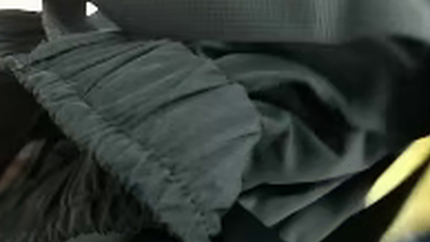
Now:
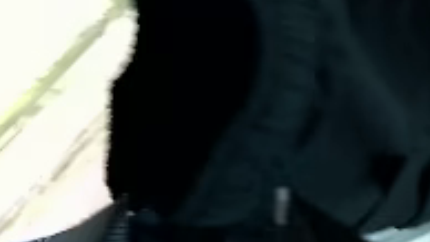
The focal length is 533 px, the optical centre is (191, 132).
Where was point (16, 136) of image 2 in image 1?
out of view
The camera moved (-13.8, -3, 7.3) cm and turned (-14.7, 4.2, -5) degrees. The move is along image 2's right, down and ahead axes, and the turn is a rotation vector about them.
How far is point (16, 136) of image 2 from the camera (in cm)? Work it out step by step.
In image 1: out of view, so can't triangulate
Estimated depth ≈ 26.4 cm
